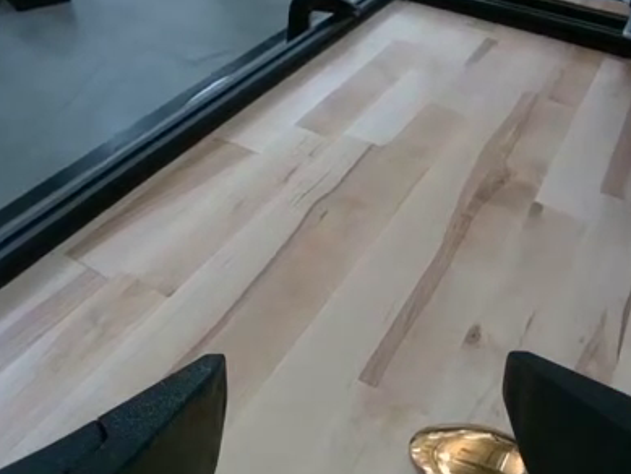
- lateral correction for the gold spoon: right by 65 millimeters
- the gold spoon distance along gripper axis: 129 millimeters
- gripper-frame vertical shift to the gold spoon: down by 121 millimeters
